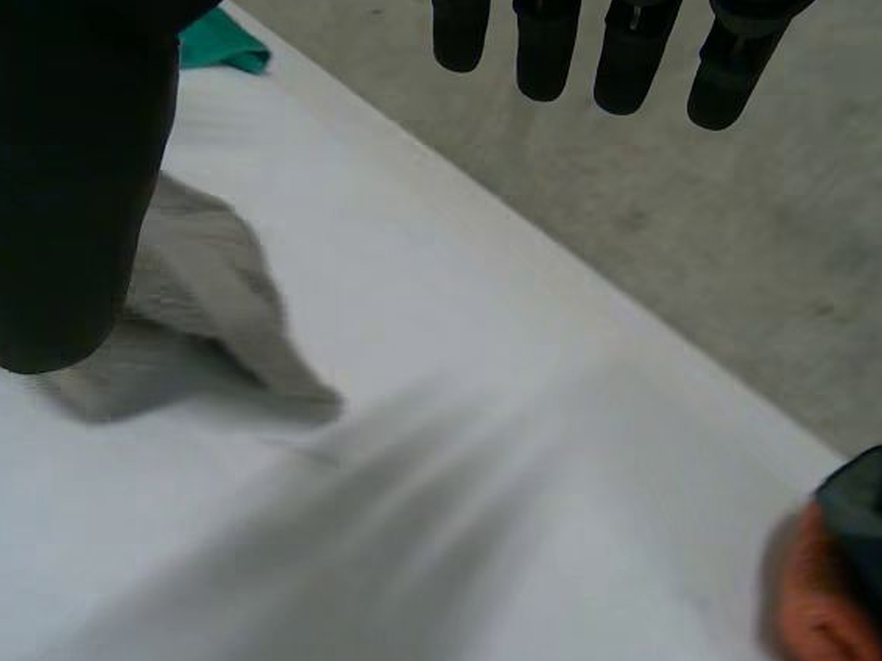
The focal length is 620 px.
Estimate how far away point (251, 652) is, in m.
0.190
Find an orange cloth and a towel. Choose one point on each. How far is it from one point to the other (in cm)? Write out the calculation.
Orange cloth: at (831, 639), depth ≈ 27.6 cm
Towel: at (214, 39), depth ≈ 60.4 cm
Offset in the image plane ≈ 57.7 cm
Depth offset = 60.4 - 27.6 = 32.8 cm
Distance = √(offset in the image plane² + depth offset²) = √(57.7² + 32.8²) = 66.4 cm
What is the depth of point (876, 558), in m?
0.262
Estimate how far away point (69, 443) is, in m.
0.216
